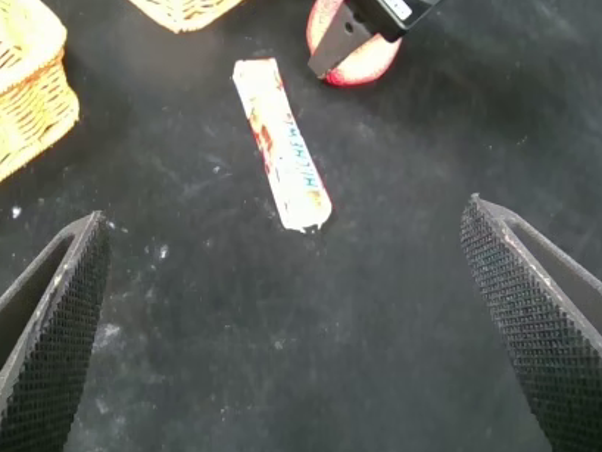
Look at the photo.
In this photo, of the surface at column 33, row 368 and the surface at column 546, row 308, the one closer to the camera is the surface at column 33, row 368.
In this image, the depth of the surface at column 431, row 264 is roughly 32cm.
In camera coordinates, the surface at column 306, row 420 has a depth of 26cm.
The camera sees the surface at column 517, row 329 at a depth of 10cm.
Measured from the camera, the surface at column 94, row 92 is 32cm away.
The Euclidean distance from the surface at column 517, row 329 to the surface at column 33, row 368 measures 9cm.
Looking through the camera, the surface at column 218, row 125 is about 33cm away.
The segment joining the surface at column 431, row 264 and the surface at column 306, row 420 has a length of 13cm.
